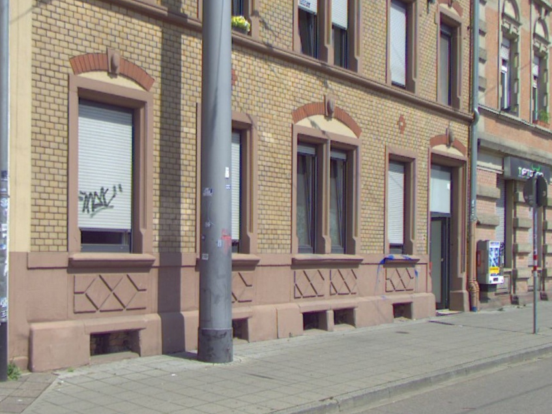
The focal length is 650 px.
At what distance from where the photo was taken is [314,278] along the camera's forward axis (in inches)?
454

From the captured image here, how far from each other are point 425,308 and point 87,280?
8.84m

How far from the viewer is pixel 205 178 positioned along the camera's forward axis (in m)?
8.49

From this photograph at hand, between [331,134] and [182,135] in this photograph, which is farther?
[331,134]

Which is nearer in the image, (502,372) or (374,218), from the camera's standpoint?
(502,372)

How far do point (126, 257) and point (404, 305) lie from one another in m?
7.88

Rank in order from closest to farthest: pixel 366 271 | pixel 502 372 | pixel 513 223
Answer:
pixel 502 372, pixel 366 271, pixel 513 223

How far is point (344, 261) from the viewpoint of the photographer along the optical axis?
40.3 feet

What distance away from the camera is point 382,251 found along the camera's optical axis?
43.8ft

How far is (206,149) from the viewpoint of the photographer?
8395 millimetres

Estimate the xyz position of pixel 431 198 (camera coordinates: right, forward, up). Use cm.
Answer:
(328, 1501, 15)

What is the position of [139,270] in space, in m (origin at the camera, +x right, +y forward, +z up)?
(-1.81, 8.46, -0.80)

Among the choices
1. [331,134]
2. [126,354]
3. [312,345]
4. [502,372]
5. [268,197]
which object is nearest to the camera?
[126,354]

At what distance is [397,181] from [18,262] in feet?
30.0

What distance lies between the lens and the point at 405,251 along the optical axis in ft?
47.5

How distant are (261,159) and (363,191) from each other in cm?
305

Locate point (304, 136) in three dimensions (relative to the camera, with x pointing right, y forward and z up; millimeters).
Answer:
(448, 11562, 1163)

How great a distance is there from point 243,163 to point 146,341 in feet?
10.9

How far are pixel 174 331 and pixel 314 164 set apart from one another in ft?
14.7

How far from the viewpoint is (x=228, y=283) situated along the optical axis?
30.4ft

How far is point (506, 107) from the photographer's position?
18.2m

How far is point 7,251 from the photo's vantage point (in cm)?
691

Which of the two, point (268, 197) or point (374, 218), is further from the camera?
point (374, 218)
